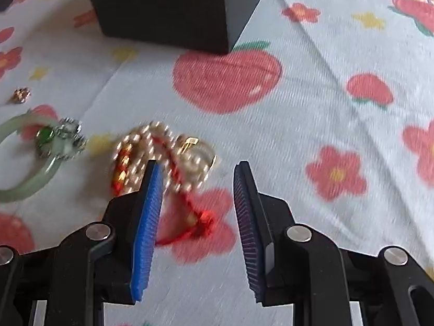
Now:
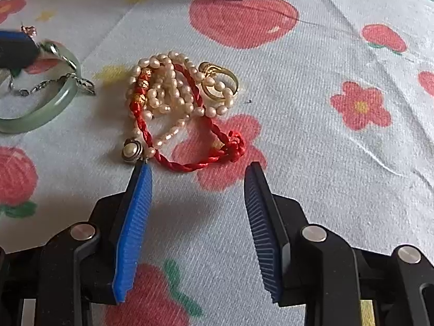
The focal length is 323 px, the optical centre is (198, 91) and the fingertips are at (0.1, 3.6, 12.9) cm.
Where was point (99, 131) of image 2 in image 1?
[86, 203]
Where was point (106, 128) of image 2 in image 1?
[93, 200]
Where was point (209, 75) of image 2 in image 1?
[186, 149]
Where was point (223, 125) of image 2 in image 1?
[197, 199]
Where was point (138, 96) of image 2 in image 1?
[119, 173]
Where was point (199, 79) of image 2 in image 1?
[176, 154]
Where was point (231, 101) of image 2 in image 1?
[206, 175]
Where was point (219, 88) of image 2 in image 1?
[195, 162]
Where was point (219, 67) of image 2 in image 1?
[195, 141]
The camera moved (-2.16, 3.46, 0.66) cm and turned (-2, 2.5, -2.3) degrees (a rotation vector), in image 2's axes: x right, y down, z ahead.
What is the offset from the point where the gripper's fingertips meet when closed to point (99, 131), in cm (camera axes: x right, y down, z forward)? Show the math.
Match in image 1: (86, 203)
Lens distortion: too large to triangulate
Depth by eye ≈ 16.2 cm
Right of the camera ≈ -5.1 cm
Down from the camera ≈ 2.1 cm
Offset = (right, down, depth) - fingertips = (-5.1, 2.1, 16.2) - (0.1, 3.6, 12.9) = (-5.2, -1.5, 3.3) cm
Is that point where the fingertips would close? no
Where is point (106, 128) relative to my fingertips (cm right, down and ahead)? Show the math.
Match in image 1: (93, 200)
Lens distortion: too large to triangulate
Depth by eye ≈ 16.2 cm
Right of the camera = (x - centre x) × depth / focal length = (106 - 198) × 16.2 / 323 = -4.6 cm
Down from the camera = (y - centre y) × depth / focal length = (128 - 91) × 16.2 / 323 = 1.9 cm
Offset = (right, down, depth) - fingertips = (-4.6, 1.9, 16.2) - (0.1, 3.6, 12.9) = (-4.7, -1.7, 3.3) cm
Is that point where the fingertips would close? no
